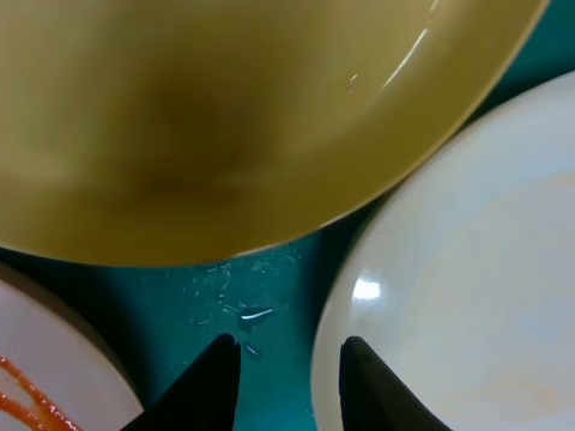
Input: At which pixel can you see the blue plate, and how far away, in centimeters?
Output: No blue plate visible.
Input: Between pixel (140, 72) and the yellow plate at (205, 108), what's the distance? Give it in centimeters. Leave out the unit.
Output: 1.9
